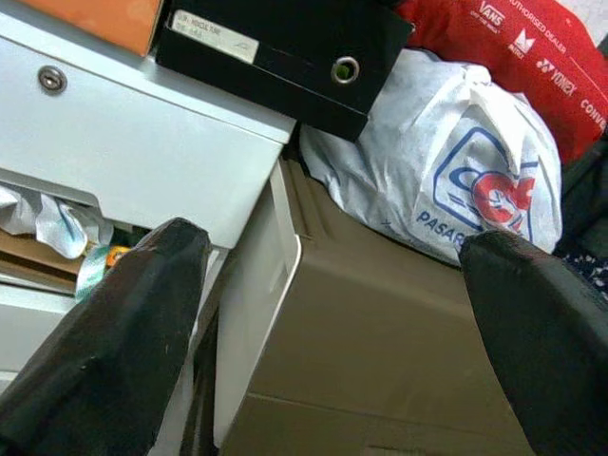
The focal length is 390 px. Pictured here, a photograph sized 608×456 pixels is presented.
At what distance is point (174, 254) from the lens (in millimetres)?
78

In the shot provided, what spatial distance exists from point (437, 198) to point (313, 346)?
21.5cm

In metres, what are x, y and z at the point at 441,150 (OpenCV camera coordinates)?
(0.146, -0.076, 0.414)

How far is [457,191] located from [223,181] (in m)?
0.258

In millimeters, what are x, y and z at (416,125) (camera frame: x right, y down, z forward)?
(119, -102, 413)

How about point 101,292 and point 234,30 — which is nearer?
point 101,292

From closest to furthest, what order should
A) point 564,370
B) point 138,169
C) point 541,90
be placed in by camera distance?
1. point 564,370
2. point 138,169
3. point 541,90

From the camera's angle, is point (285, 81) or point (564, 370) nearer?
point (564, 370)

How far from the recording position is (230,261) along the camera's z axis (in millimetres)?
514

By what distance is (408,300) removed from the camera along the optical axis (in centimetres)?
32.0

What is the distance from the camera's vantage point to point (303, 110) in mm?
380

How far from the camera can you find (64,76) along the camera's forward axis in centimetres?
33.1

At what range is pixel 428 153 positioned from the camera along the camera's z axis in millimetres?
410

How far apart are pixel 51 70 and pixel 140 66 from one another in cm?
7.1

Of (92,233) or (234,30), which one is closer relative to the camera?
(234,30)

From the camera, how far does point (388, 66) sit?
1.218 feet

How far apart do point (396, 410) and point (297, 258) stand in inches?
7.02

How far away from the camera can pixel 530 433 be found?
0.245 feet

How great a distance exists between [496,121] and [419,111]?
8.0 centimetres

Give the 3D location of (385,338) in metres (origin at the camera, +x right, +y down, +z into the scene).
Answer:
(0.067, 0.097, 0.322)

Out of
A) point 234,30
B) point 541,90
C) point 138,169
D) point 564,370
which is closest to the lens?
point 564,370

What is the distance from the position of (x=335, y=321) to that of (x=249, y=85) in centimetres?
22.2

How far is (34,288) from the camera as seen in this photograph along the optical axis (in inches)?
18.25
